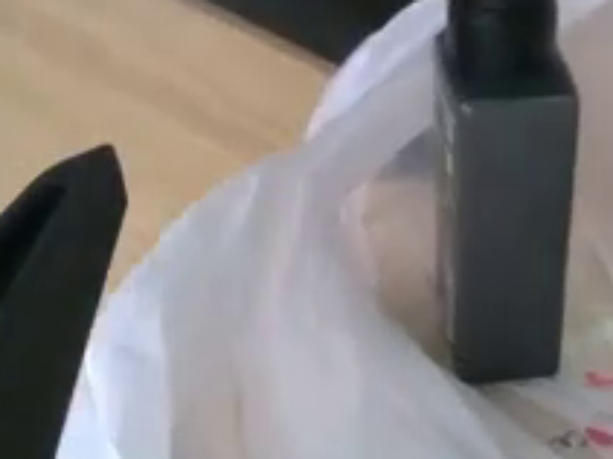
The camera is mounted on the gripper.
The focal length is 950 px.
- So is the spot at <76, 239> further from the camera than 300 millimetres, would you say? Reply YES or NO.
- NO
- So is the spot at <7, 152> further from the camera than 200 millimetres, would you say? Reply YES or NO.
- YES
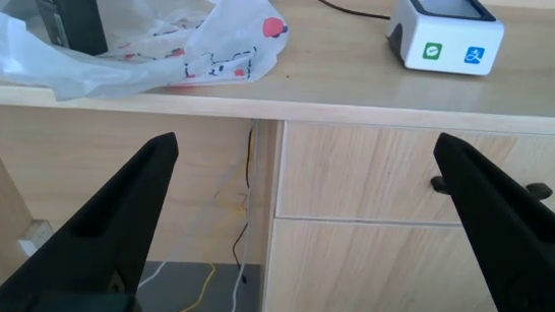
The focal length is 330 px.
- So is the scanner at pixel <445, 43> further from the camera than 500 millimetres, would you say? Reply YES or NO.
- NO
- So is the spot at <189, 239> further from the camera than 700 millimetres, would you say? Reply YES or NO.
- YES
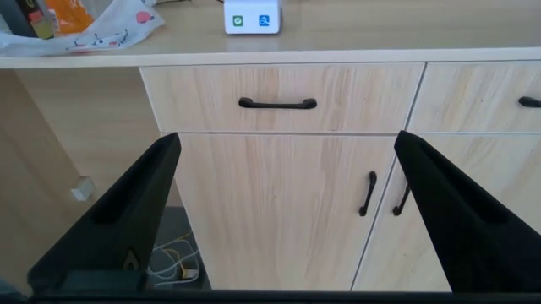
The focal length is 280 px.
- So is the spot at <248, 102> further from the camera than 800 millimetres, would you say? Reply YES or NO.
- NO
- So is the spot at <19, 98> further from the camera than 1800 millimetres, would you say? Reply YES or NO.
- NO
